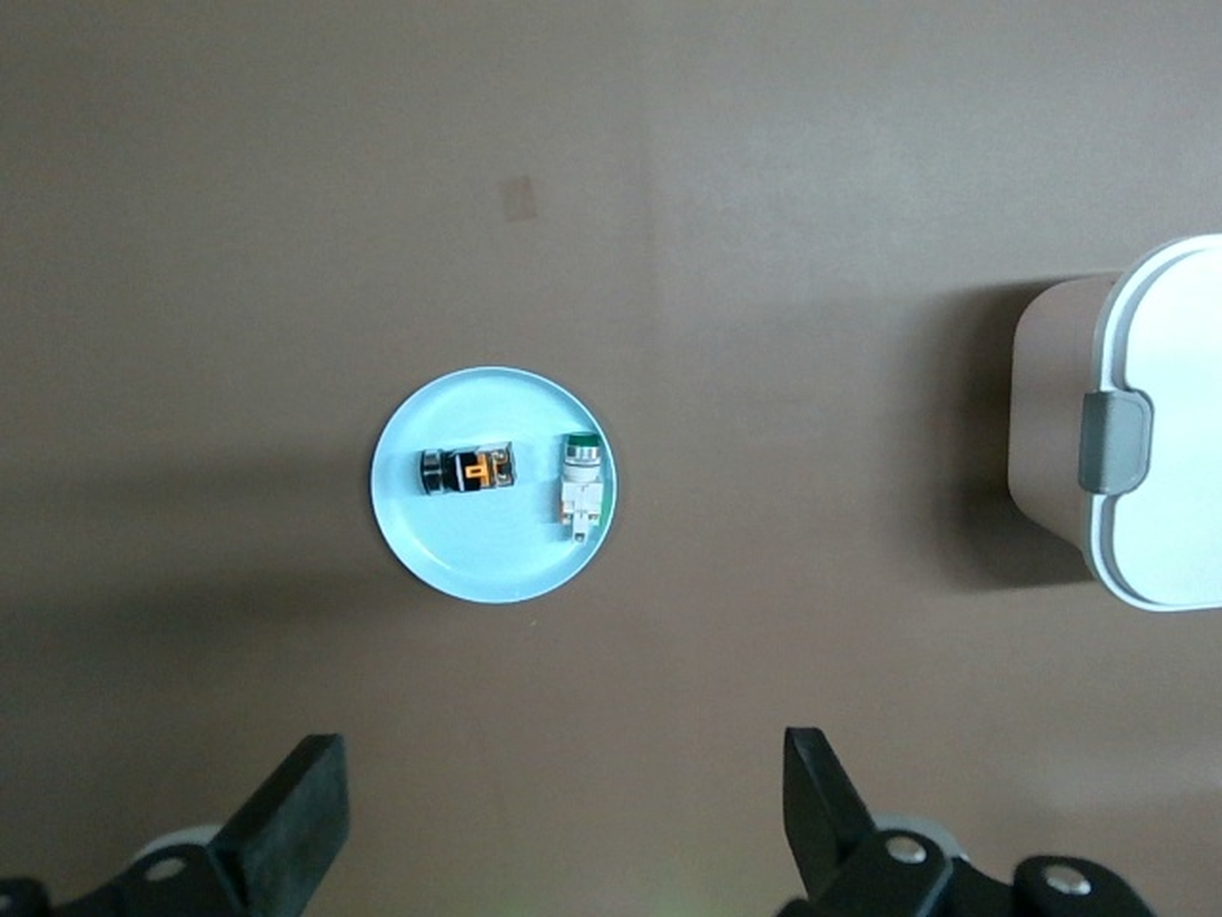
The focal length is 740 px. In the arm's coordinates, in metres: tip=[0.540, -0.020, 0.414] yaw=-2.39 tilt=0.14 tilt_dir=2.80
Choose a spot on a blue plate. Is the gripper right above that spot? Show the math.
Blue plate: pixel (489, 545)
Going straight down, the gripper lands at: (567, 431)
Gap right in the image ≈ -0.066 m
Gap up in the image ≈ -0.089 m
Image right, in the arm's axes = (cos(yaw), sin(yaw)) = (cos(-2.39), sin(-2.39)) = (-0.731, -0.683)
Image up, in the arm's axes = (-sin(yaw), cos(yaw)) = (0.683, -0.731)
Move = gap right · image right + gap up · image up = -0.066 · (-0.731, -0.683) + (-0.089) · (0.683, -0.731) = (-0.013, 0.110) m
New position = tip + move = (0.540, -0.020) + (-0.013, 0.110) = (0.527, 0.090) m
Length of the move = √((-0.013)² + 0.110²) = 0.111 m
Lined up (within 0.02 m)? 0.111 ≥ 0.02, so no
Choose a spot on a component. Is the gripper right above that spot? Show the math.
Component: pixel (468, 469)
Going straight down, the gripper lands at: (567, 431)
Gap right in the image ≈ -0.074 m
Gap up in the image ≈ -0.020 m
Image right, in the arm's axes = (cos(yaw), sin(yaw)) = (cos(-2.39), sin(-2.39)) = (-0.731, -0.683)
Image up, in the arm's axes = (-sin(yaw), cos(yaw)) = (0.683, -0.731)
Move = gap right · image right + gap up · image up = -0.074 · (-0.731, -0.683) + (-0.020) · (0.683, -0.731) = (0.040, 0.065) m
New position = tip + move = (0.540, -0.020) + (0.040, 0.065) = (0.580, 0.045) m
Length of the move = √(0.040² + 0.065²) = 0.076 m
Lined up (within 0.02 m)? 0.076 ≥ 0.02, so no
